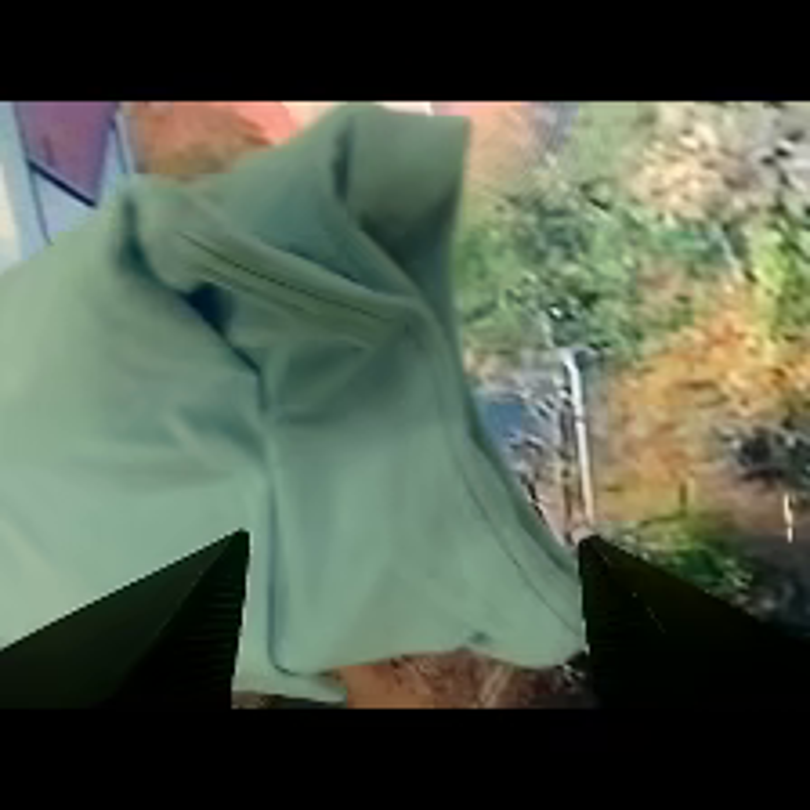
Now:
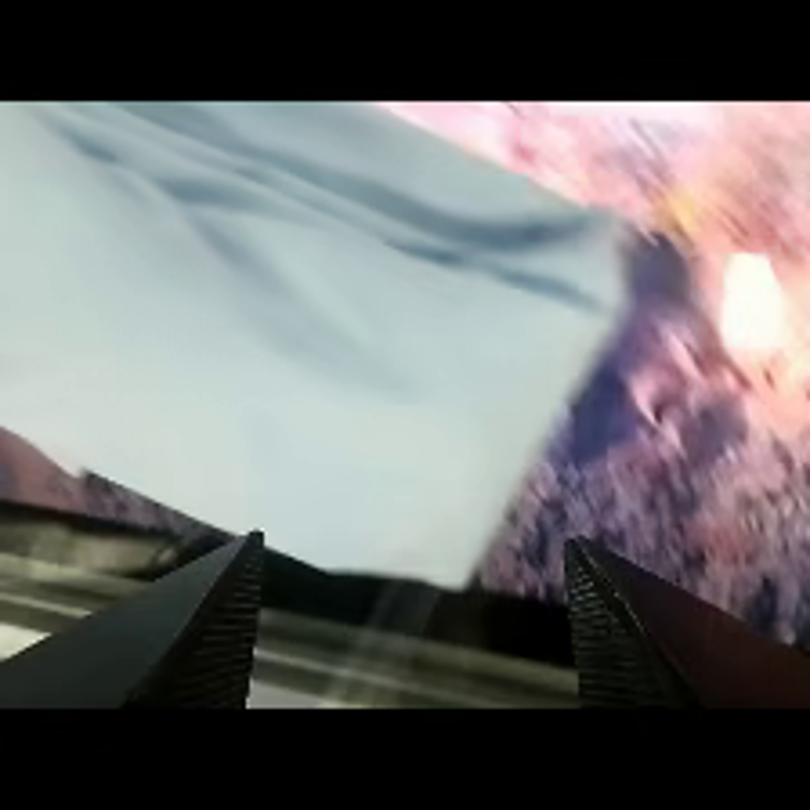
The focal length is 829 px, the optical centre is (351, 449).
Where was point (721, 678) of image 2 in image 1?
on the gripper
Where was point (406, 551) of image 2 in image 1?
out of view
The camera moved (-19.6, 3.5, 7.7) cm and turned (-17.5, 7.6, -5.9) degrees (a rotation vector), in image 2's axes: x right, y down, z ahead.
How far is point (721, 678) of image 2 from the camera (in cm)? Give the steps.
Same point in image 1: it moves with the camera, so can't triangulate
Depth ≈ 12.0 cm
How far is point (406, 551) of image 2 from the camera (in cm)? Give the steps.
Same point in image 1: out of view, so can't triangulate
Depth ≈ 34.3 cm
